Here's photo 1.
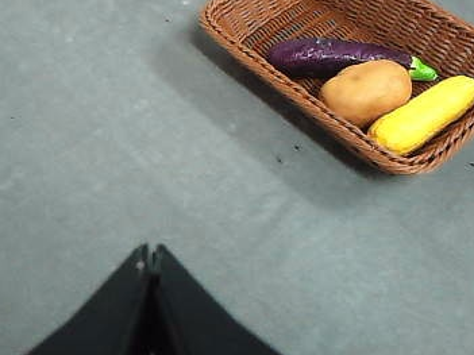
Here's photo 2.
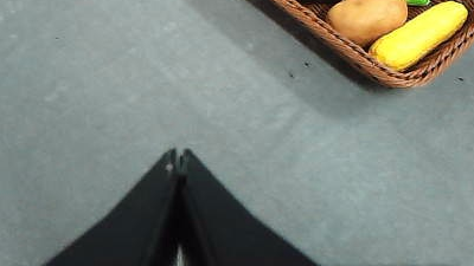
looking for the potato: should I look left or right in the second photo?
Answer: right
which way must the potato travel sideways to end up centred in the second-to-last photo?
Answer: left
